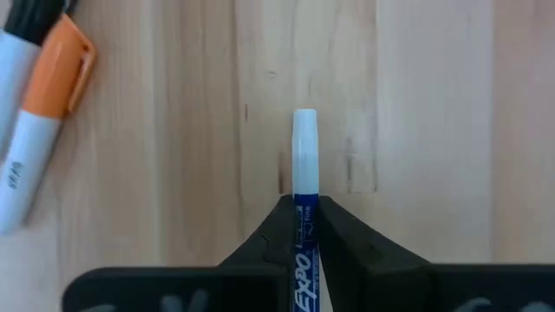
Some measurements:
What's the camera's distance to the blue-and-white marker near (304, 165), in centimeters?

The blue-and-white marker near (304, 165) sits 10.3 centimeters from the camera.

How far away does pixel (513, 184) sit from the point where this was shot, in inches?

The distance from the camera to pixel (513, 184) is 4.2 inches.

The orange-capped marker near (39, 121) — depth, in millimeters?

The z-distance from the camera to the orange-capped marker near (39, 121) is 107 millimeters.

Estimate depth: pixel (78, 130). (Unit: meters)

Along the camera's viewing axis, pixel (78, 130) is 0.114 meters out.

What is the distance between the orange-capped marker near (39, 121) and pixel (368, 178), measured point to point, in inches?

The direct distance between the orange-capped marker near (39, 121) and pixel (368, 178) works out to 5.0 inches.

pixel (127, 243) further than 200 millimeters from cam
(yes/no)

no

